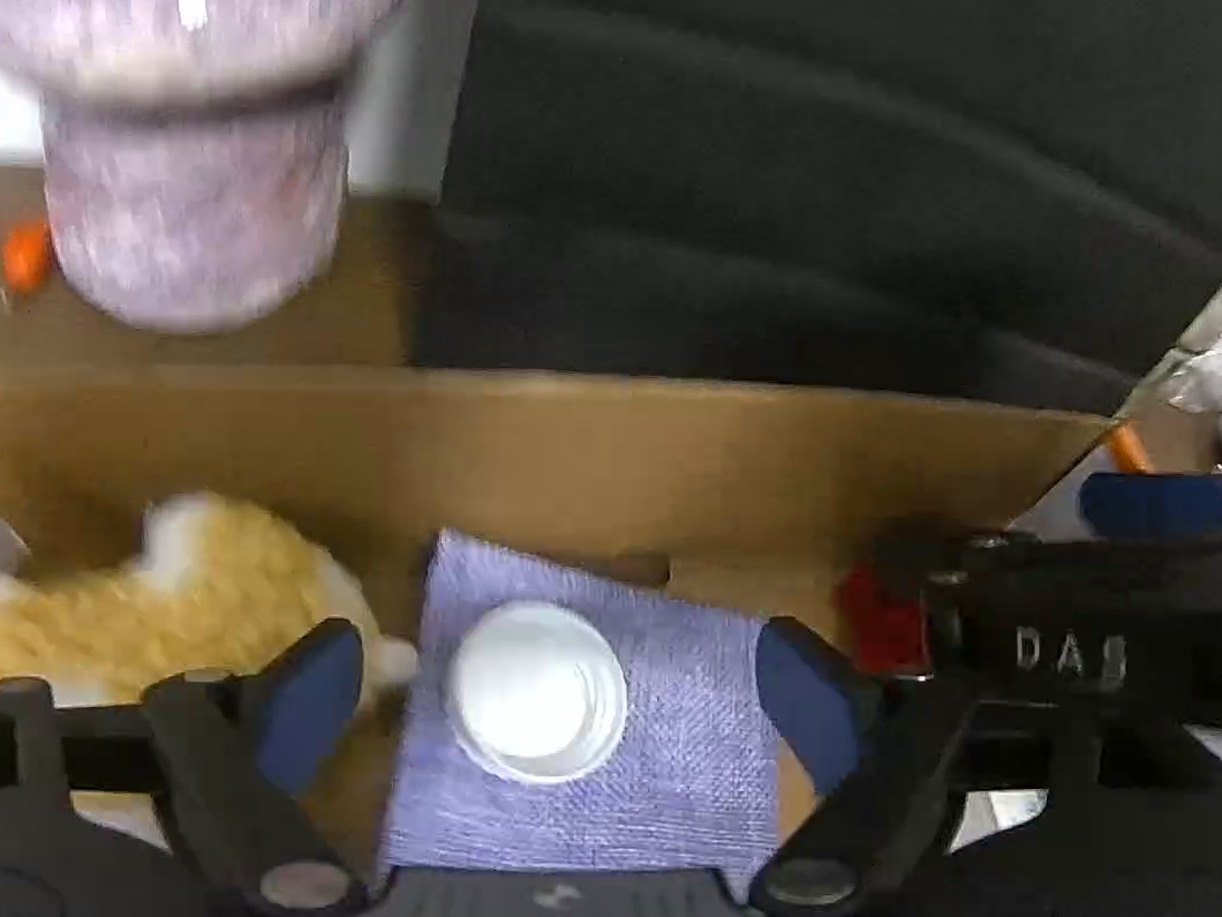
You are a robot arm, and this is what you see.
If the white round lid and the yellow plush toy are sorted by x with reverse=True, which ends up last, the white round lid or the yellow plush toy?
the yellow plush toy

Shove the yellow plush toy toward the white round lid: does it go right or left in this picture?
right

If the camera had to face away from the black paper bag at <920, 30>, which way would it rotate, right or left?
left

